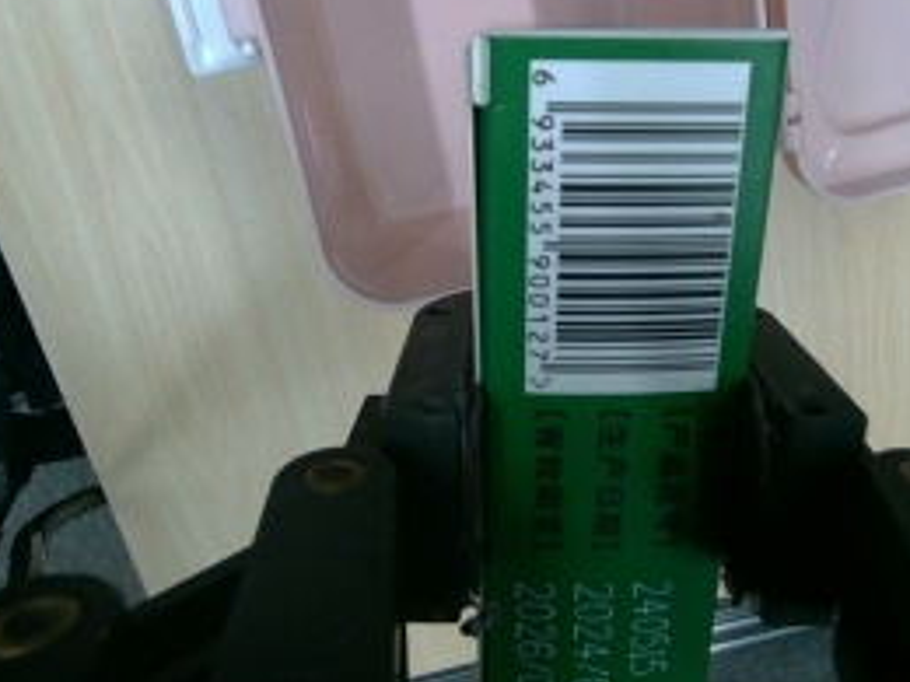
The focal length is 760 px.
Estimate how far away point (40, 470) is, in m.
1.058
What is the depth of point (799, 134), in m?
0.255
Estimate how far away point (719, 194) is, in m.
0.075
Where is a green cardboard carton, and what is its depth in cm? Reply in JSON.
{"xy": [621, 347], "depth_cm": 8.1}
